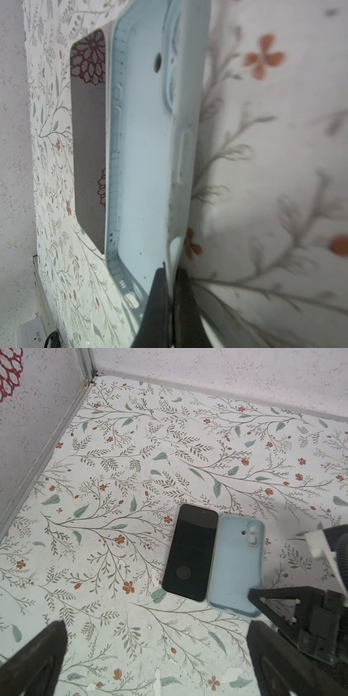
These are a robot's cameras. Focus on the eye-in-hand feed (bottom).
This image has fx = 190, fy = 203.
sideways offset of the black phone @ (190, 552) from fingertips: right: 49 mm
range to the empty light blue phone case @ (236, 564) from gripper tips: 249 mm
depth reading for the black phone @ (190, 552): 319 mm
